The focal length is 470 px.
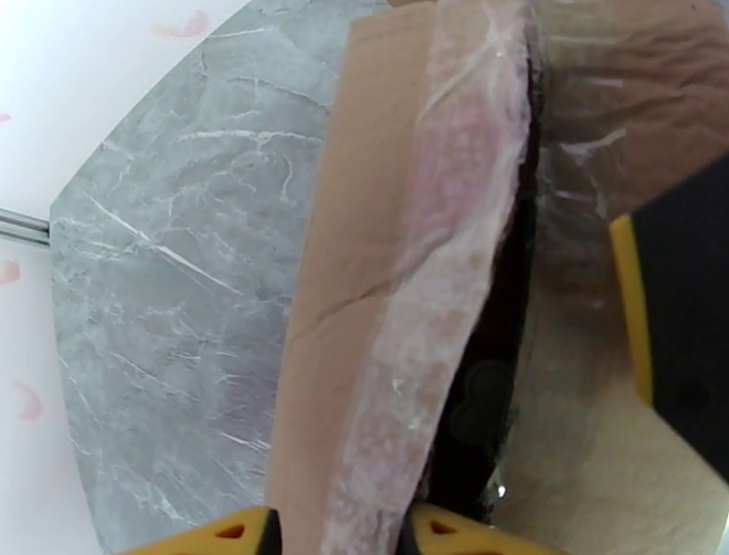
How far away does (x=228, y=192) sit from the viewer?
0.384 meters

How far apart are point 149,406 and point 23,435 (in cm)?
25.6

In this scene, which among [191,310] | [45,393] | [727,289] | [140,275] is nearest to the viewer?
[727,289]

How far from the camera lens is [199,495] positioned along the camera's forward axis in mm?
346

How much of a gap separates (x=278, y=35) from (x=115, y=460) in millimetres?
461

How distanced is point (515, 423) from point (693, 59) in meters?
0.113

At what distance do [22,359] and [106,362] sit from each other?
0.201 meters

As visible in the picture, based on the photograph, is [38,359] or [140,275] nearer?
[140,275]

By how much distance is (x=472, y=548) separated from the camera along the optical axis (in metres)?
0.068

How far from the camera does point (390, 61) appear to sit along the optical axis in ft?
0.423

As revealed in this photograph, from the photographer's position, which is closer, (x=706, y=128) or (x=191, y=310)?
(x=706, y=128)

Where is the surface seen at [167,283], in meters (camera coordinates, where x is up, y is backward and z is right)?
(-0.005, -0.402, -0.181)

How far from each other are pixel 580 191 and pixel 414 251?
0.044 metres

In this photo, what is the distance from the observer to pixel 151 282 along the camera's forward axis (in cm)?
41.5

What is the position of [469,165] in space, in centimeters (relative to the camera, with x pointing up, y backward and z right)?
(2.6, -10.4, 2.5)

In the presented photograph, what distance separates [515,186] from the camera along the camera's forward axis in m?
0.093

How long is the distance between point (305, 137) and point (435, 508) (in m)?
0.321

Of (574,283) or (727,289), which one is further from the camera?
(574,283)

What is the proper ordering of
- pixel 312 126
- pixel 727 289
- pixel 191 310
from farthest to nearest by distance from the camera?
pixel 191 310
pixel 312 126
pixel 727 289

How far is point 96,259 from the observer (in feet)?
1.553

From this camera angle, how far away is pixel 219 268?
374mm

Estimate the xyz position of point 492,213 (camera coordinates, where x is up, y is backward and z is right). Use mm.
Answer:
(13, -95, 27)

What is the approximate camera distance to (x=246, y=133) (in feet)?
1.274
